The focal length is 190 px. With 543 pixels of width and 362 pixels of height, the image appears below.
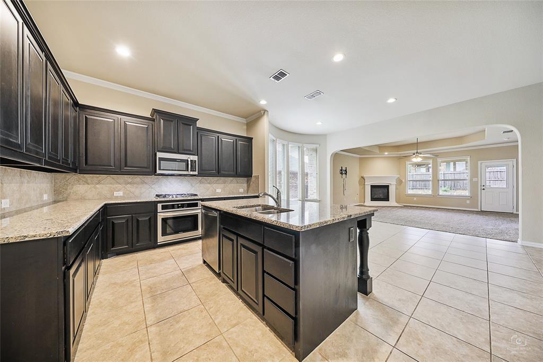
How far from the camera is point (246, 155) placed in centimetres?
483

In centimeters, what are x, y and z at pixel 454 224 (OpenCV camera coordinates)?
(521, 123, 546)

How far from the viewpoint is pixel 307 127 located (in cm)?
609

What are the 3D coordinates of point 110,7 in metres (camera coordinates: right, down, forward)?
(-1.62, -1.74, 1.93)

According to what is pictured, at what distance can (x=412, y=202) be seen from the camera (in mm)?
9531

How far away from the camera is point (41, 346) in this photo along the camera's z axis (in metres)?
1.07

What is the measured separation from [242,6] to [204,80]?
1.58 metres

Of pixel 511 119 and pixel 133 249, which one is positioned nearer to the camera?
pixel 133 249

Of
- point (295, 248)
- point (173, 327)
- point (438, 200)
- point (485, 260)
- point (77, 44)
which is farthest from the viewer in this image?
point (438, 200)

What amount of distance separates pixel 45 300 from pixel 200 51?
281 centimetres

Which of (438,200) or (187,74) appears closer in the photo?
(187,74)

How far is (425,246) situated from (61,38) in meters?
6.29

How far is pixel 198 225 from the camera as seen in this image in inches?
147

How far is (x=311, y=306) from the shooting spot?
135 centimetres

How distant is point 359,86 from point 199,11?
280cm

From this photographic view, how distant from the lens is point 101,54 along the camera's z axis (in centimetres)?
261

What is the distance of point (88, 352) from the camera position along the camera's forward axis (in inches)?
52.1

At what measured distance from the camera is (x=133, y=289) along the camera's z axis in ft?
6.92

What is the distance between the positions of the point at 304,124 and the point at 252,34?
370cm

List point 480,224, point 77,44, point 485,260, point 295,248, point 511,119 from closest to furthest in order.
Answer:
point 295,248, point 77,44, point 485,260, point 511,119, point 480,224

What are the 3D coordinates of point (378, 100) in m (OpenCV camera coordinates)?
(2.29, -1.72, 4.09)

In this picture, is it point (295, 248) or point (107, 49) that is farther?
point (107, 49)

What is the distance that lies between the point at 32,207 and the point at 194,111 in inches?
119
